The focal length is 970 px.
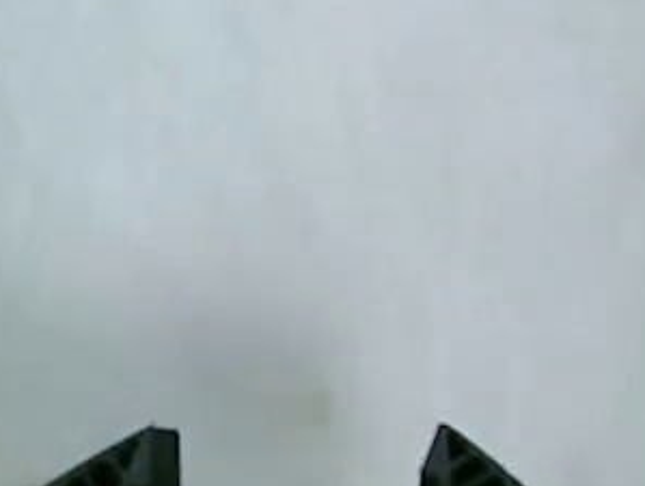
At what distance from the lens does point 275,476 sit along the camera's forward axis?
0.151 m

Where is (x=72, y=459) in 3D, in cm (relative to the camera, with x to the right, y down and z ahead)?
(-4.0, 3.5, 15.3)

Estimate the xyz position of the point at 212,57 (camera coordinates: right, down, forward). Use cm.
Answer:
(-1.8, -3.0, 16.1)

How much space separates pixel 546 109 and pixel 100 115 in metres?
0.071

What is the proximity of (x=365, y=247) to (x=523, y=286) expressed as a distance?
25 millimetres

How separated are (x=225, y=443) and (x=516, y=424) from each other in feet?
0.148

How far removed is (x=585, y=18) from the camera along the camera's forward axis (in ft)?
0.523

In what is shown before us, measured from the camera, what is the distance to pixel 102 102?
0.526ft

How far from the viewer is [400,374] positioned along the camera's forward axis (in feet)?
0.501

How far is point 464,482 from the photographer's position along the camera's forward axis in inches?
4.62

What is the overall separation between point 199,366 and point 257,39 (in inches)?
2.11

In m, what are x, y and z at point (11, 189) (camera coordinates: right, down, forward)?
(-0.051, -0.009, 0.159)

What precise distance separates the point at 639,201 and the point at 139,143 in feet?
0.258

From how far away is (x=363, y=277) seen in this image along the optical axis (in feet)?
0.508

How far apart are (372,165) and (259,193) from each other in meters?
0.018

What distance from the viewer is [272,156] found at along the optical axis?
15.8cm

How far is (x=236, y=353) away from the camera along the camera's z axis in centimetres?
15.4

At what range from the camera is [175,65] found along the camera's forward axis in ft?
0.527
